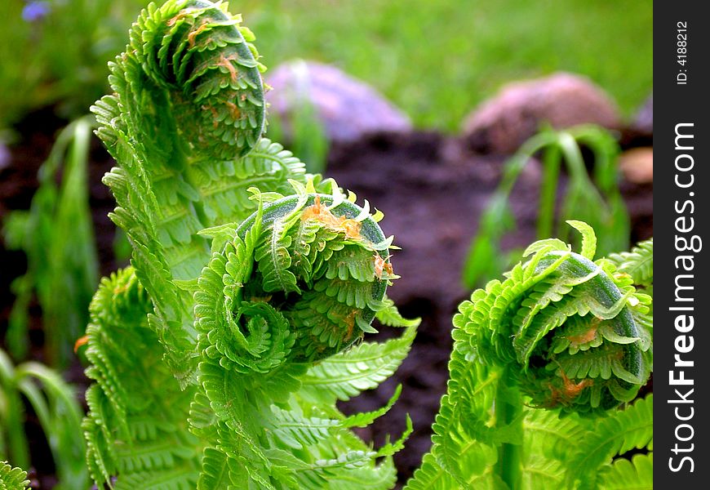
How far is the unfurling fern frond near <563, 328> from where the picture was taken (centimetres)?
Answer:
The unfurling fern frond near <563, 328> has a depth from the camera of 42.2 centimetres.
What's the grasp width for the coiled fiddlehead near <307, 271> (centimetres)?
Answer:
The width of the coiled fiddlehead near <307, 271> is 5.5 centimetres.
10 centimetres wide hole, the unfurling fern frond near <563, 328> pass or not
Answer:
Yes.
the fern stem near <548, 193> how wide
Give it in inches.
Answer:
The fern stem near <548, 193> is approximately 0.4 inches in width.
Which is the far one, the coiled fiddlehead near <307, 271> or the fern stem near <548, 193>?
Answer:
For the coiled fiddlehead near <307, 271> versus the fern stem near <548, 193>, the deeper object is the fern stem.
